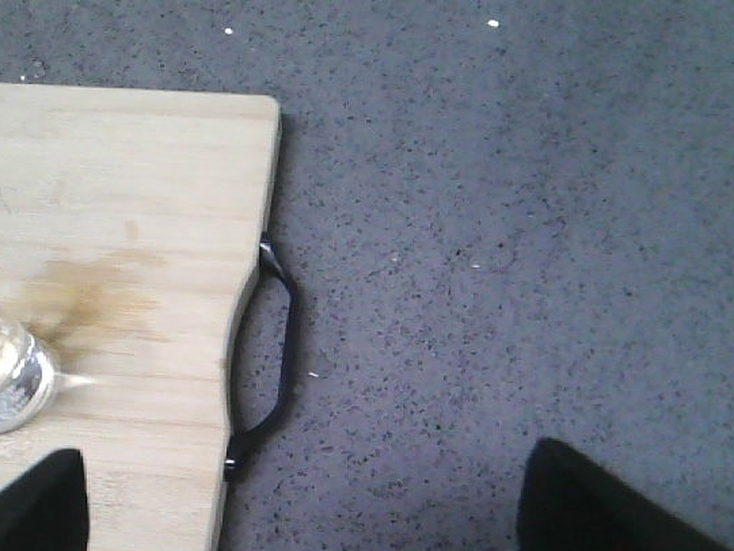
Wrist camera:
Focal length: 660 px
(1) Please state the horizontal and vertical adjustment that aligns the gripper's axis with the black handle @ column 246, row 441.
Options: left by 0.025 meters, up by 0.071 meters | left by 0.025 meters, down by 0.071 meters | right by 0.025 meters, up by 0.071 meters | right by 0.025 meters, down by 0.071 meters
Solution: left by 0.025 meters, down by 0.071 meters
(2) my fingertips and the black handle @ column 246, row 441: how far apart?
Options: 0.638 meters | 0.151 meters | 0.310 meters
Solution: 0.151 meters
